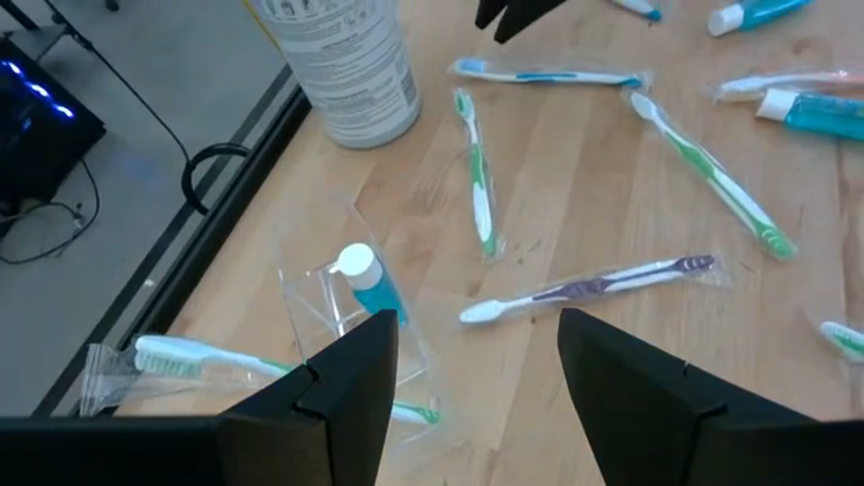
Query: Which vertical edge of the picture, right or left, is nearest to the green toothbrush at (733,195)?
Result: Right.
Query: With pixel columns counted from the left edge, is the centre column minus the green toothbrush at (733,195)'s column negative or positive?
Result: Negative.
Query: If a tool sits on the left side of the white cap at (358,263) in the camera's view and pushes it sideways, will the white cap at (358,263) move away from the gripper?
Result: No.
Query: If someone behind the camera can't find the white cap at (358,263), should I say check to the left or right of the purple toothbrush at (643,276)?
Result: Left.
